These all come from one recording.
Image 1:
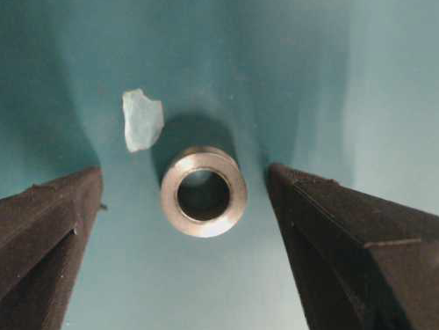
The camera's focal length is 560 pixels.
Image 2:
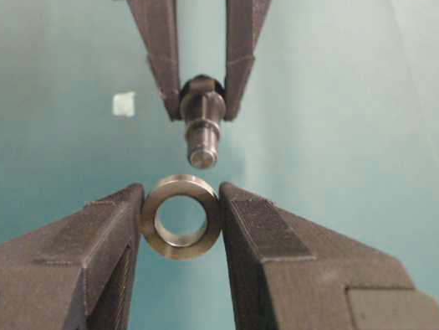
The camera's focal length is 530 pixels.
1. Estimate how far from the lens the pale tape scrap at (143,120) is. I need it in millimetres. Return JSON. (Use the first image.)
{"value_mm": 144}
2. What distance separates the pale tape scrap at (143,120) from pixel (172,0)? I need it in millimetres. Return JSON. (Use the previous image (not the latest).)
{"value_mm": 31}
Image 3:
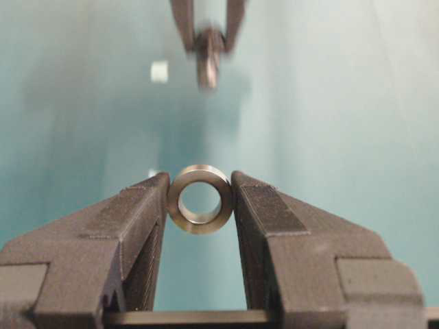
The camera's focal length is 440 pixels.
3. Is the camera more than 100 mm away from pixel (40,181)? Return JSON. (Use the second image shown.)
{"value": true}
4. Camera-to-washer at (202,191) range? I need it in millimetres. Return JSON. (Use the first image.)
{"value_mm": 151}
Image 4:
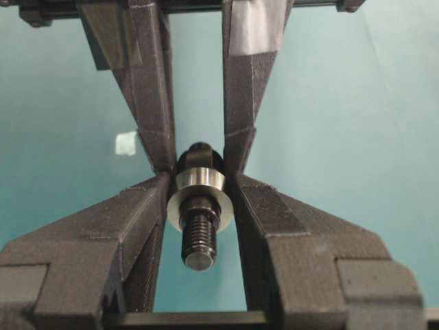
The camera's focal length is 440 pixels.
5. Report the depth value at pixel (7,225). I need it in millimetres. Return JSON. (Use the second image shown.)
{"value_mm": 214}
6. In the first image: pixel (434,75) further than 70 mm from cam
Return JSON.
{"value": true}
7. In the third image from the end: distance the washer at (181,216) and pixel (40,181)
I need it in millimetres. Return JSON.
{"value_mm": 62}
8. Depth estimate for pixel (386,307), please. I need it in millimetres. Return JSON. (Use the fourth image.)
{"value_mm": 66}
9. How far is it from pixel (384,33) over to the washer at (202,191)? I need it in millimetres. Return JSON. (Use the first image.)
{"value_mm": 62}
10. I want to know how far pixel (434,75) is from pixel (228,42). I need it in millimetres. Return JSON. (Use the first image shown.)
{"value_mm": 54}
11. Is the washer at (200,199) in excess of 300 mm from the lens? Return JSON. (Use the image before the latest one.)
{"value": false}
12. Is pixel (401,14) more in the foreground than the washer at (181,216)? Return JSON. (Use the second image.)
{"value": false}
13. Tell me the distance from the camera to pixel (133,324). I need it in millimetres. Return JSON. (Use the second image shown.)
{"value_mm": 205}
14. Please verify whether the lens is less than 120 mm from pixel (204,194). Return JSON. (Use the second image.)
{"value": false}
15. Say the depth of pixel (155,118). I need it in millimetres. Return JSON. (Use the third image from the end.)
{"value_mm": 250}
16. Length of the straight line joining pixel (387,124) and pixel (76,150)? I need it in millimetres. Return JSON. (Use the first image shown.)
{"value_mm": 82}
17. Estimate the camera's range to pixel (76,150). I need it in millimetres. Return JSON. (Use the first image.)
{"value_mm": 144}
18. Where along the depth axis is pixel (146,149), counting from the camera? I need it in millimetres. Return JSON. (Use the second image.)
{"value_mm": 241}
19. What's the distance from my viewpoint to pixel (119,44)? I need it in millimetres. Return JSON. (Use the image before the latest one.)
{"value_mm": 278}
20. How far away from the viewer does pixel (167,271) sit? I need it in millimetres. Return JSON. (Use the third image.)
{"value_mm": 216}
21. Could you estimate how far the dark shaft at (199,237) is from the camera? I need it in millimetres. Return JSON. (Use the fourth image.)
{"value_mm": 126}
